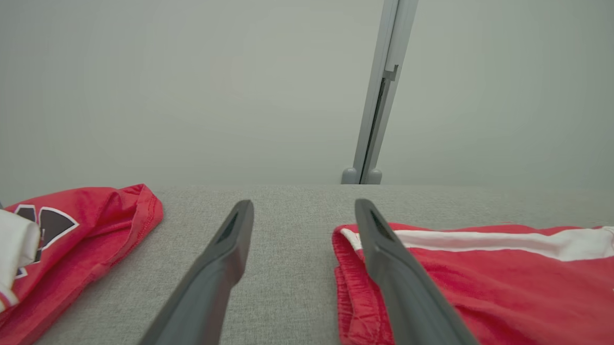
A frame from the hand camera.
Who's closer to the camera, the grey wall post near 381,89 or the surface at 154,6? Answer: The surface at 154,6.
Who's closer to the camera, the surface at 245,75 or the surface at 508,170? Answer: The surface at 245,75.
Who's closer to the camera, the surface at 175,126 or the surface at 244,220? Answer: The surface at 244,220.
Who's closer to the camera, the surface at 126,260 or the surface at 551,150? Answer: The surface at 126,260.
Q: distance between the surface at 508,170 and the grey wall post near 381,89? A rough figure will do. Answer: Approx. 49 centimeters.
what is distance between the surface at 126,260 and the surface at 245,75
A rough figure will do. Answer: Approx. 46 centimeters.
